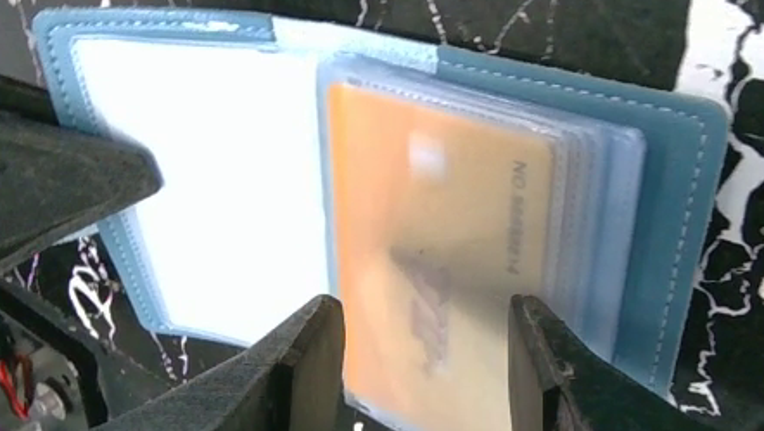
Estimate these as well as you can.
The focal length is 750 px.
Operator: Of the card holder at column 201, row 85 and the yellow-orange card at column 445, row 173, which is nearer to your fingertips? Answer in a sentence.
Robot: Measured against the card holder at column 201, row 85 and the yellow-orange card, the gripper tips sit closer to the yellow-orange card.
